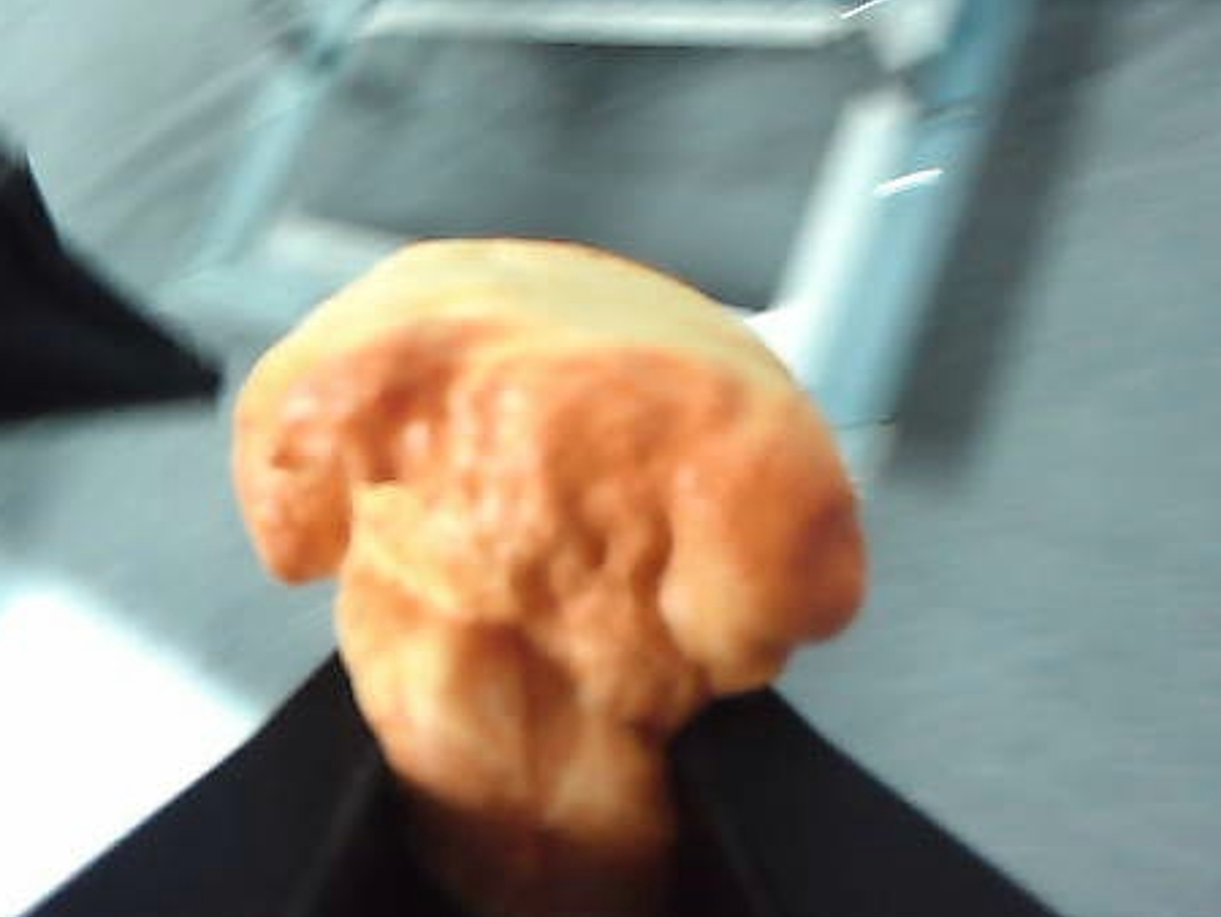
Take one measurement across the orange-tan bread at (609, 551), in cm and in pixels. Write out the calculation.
Actual span ≈ 3.6 cm
Opposite edges: (354, 687), (832, 434)
Span in pixels = √((832 - 354)² + (687 - 434)²) = 541 px
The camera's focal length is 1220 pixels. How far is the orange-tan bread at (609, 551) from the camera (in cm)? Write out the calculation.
Distance from the camera = focal length × actual span / span in pixels = 1220 × 3.6 / 541 = 8.1 cm
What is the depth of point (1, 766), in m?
0.474
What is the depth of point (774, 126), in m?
0.400
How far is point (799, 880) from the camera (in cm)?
7.0
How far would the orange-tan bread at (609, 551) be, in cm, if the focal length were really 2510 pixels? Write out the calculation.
Distance from the camera = focal length × actual span / span in pixels = 2510 × 3.6 / 541 = 16.7 cm
